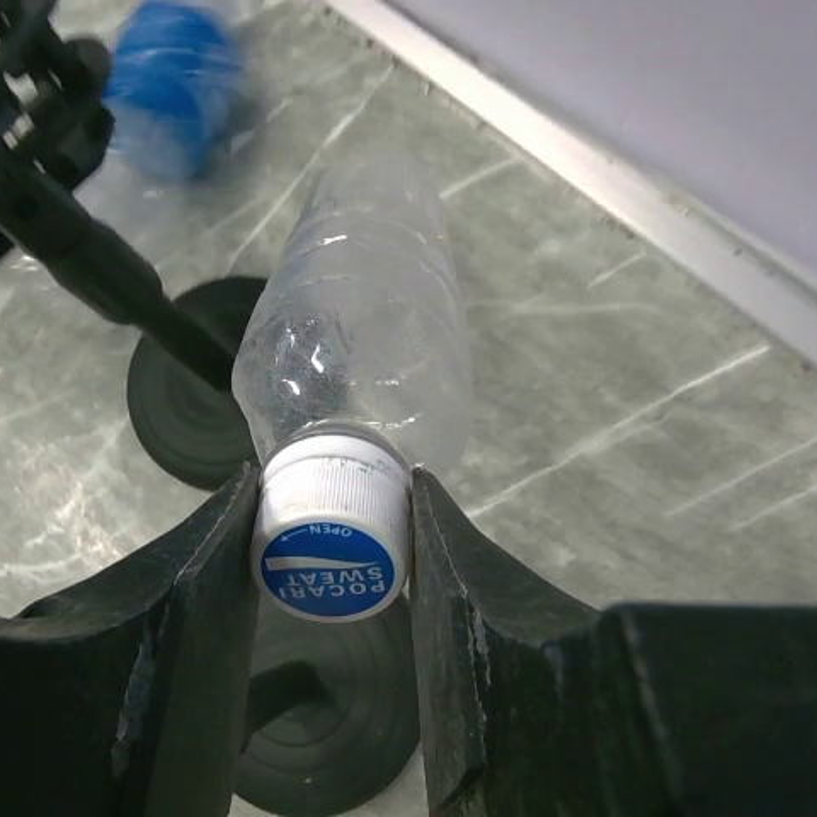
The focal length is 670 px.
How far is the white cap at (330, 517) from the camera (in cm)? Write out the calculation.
Actual size ≈ 3.6 cm
Edge pixels: (330, 434), (330, 622)
Apparent size = 622 - 434 = 188 px
Depth = focal length × actual size / apparent size = 670 × 3.6 / 188 = 12.8 cm
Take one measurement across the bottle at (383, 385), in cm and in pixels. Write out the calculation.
Actual size ≈ 6.0 cm
Edge pixels: (239, 401), (471, 376)
Apparent size = √((471 - 239)² + (401 - 376)²) = 233 px
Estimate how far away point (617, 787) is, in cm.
3.5
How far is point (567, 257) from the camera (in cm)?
32.4
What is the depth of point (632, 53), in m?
0.287
